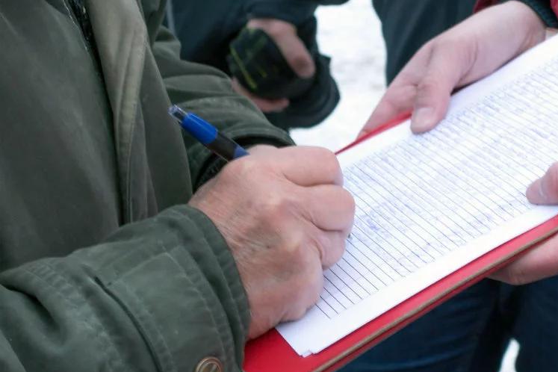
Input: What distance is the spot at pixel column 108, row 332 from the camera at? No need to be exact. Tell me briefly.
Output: 56cm or so.
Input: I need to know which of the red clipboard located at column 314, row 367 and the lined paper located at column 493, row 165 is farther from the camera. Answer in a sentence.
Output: The lined paper is further.
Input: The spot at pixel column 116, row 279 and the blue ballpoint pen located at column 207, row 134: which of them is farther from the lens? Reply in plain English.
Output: The blue ballpoint pen located at column 207, row 134, by depth.
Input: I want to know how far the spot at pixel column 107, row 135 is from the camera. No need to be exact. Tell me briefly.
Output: Close to 64cm.
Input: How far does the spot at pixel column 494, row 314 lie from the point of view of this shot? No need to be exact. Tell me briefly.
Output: Depth: 96cm.
